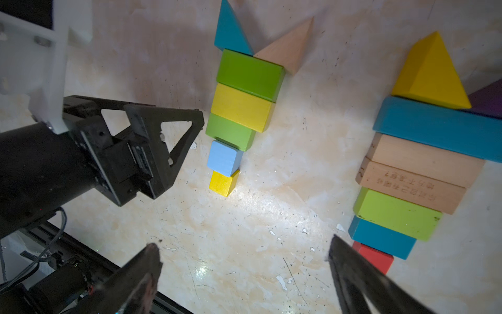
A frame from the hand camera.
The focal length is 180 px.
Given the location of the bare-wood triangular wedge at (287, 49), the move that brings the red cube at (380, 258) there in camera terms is 9.8 centimeters left, 18.6 centimeters up and 2.0 centimeters back.
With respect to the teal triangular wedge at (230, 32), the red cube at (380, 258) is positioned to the right in the frame.
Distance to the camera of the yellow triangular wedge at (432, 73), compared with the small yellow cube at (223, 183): closer.
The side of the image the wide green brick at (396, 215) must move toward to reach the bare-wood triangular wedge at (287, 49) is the left.
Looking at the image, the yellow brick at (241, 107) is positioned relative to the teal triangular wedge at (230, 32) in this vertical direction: down.
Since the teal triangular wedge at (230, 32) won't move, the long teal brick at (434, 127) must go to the left in the image to meet it.
